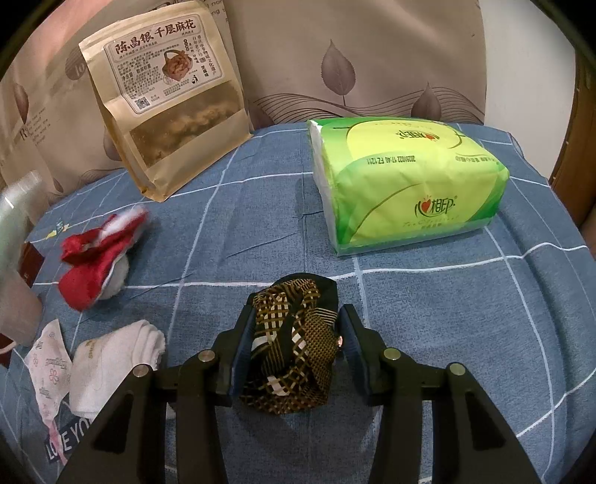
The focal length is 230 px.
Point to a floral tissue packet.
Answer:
[48,365]

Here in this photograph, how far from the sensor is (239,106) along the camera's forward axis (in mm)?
270

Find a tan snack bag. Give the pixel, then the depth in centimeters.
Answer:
(168, 101), 18.6 centimeters

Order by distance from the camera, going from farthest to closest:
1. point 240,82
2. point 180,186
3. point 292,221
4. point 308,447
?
point 240,82 > point 180,186 > point 292,221 > point 308,447

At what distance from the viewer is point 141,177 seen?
218mm

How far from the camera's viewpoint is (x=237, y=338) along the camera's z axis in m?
0.086

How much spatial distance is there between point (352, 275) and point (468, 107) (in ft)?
1.298

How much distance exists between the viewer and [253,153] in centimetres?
26.7

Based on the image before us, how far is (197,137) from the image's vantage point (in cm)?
23.5

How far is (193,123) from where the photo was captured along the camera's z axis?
0.224 meters

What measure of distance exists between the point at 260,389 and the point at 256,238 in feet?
0.367

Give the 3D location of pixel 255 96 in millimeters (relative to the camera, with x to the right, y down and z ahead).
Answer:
(-65, -245, 293)

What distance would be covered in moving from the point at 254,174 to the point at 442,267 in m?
0.198

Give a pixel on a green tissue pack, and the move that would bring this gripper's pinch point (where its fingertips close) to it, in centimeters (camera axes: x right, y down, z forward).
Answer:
(406, 182), offset (5.8, -7.4, -1.9)

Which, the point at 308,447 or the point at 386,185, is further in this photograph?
the point at 386,185

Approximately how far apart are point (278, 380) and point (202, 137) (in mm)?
274

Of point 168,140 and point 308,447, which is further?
point 168,140

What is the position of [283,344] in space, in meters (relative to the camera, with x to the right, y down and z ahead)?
(-0.006, 0.039, 0.092)

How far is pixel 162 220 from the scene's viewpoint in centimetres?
20.7

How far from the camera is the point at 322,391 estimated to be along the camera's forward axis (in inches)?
3.34
